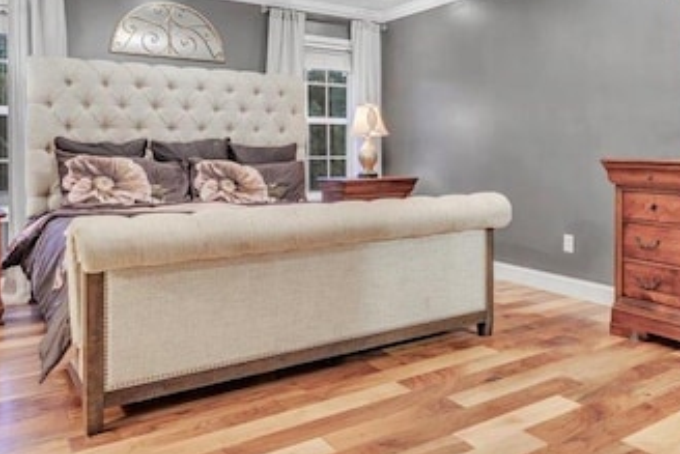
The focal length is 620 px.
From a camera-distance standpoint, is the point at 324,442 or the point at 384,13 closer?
the point at 324,442

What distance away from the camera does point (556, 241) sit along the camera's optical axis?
14.2 ft

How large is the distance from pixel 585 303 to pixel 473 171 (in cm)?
148

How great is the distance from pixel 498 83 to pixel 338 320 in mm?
2681

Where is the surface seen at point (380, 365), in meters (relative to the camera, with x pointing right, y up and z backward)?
(0.20, -0.63, -2.97)

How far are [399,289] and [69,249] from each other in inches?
57.7

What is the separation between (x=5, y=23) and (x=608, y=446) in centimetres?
450

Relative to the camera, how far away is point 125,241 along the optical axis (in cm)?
224

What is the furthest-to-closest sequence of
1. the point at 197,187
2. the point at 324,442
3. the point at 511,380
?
the point at 197,187, the point at 511,380, the point at 324,442

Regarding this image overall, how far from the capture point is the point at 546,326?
3.53 meters

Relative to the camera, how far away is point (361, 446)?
220 centimetres

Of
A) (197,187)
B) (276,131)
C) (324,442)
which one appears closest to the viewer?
(324,442)

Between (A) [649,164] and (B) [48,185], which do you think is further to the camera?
(B) [48,185]

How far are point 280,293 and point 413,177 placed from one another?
3.14 meters

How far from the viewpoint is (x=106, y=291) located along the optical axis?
7.61ft

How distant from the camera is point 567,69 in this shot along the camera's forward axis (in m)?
4.09

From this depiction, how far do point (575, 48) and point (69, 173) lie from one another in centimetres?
341

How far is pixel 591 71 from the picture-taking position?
3.92m

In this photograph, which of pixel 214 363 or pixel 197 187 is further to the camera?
pixel 197 187

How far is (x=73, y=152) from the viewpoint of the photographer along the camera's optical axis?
4.18 m

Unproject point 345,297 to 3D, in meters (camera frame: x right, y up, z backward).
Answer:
(0.03, -0.31, -2.87)

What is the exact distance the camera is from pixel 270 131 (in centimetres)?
512

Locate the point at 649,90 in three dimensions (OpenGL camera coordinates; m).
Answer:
(1.91, 0.84, -3.59)
